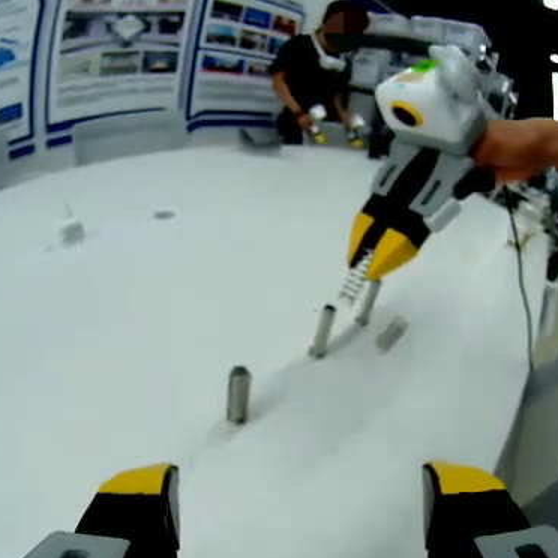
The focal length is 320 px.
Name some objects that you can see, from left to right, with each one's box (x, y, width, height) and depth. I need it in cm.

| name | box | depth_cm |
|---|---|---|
| grey mesh basket | [72, 111, 117, 54] | 77.9 |
| metal cylinder | [226, 366, 26, 58] | 20.8 |
| metal cylinder | [309, 304, 27, 54] | 30.2 |
| metal cylinder | [356, 279, 25, 48] | 35.8 |
| metal cylinder | [376, 316, 32, 38] | 35.3 |

